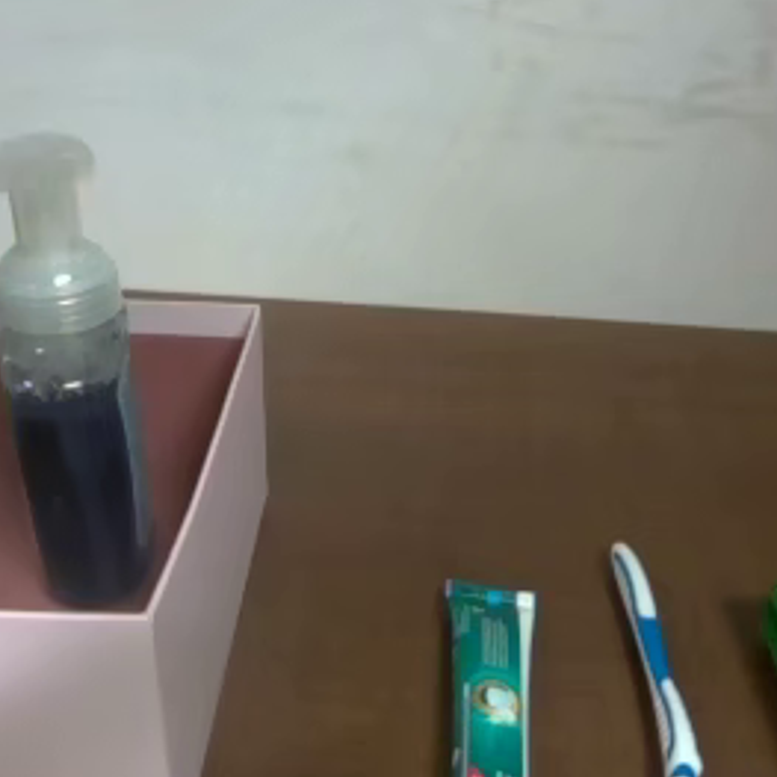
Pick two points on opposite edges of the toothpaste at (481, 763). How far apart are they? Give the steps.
Actual size ≈ 2.2 cm
Opposite edges: (453, 763), (527, 763)
Apparent size = 527 - 453 = 74 px
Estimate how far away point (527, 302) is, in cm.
62.4
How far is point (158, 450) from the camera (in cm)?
42.9
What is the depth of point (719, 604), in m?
0.380
